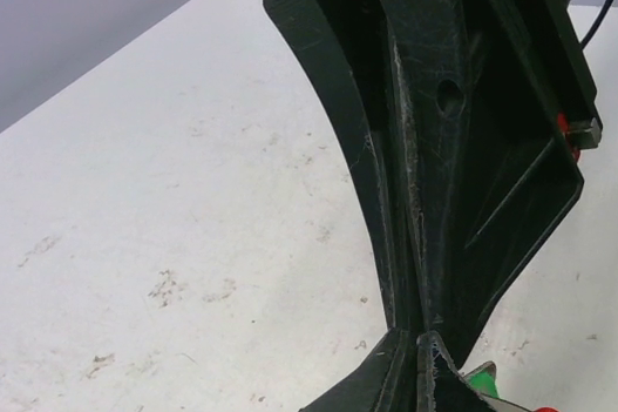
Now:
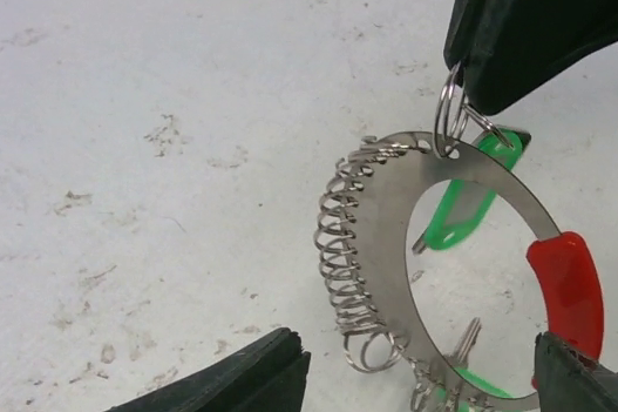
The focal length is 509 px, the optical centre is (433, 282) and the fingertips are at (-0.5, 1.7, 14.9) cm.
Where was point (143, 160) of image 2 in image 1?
[151, 313]
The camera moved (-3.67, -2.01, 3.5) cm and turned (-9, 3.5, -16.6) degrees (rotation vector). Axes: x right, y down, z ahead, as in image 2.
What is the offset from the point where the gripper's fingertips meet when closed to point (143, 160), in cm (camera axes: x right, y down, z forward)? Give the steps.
Match in image 1: (151, 313)
Lens distortion: small
With the camera's turn undone = (151, 313) rotated by (9, -3.5, 16.6) degrees = (119, 142)
Parallax in x = 119 - 143 = -24 px
Pixels from centre = 119 - 433 = -314 px
Depth = (focal length * move right - pixels from centre * move ahead) / parallax = (509 * (-3.67) - (-314) * 3.5) / (-24) = (-1868.03 - (-1099)) / (-24) = -769.03 / (-24) = 32.0 cm
Right of the camera: about -18.4 cm
Down from the camera: about -7.8 cm
Offset = (right, down, depth) - fingertips = (-18.4, -7.8, 32.0) - (-0.5, 1.7, 14.9) = (-17.9, -9.5, 17.1) cm
Between the fingers? no
